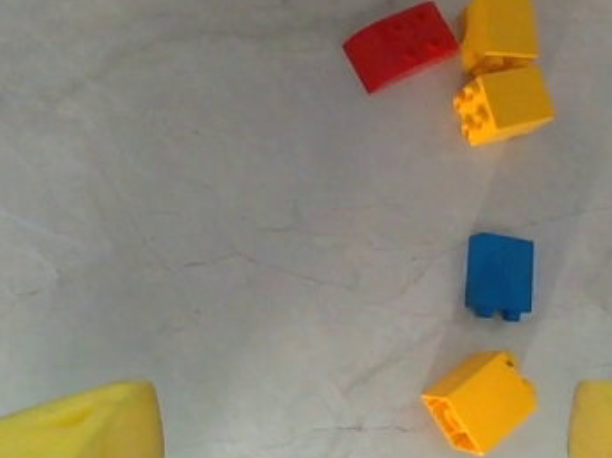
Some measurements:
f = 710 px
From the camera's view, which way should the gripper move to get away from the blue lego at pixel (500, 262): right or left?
left
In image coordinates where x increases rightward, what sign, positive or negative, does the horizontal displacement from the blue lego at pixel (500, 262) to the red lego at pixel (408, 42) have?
negative
